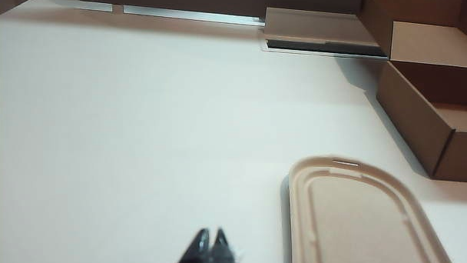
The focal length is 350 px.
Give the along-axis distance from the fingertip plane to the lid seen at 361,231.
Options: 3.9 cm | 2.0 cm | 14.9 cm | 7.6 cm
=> 14.9 cm
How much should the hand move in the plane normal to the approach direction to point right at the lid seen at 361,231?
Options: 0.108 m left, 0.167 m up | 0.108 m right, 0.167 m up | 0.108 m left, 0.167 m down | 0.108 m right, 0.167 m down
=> 0.108 m right, 0.167 m down
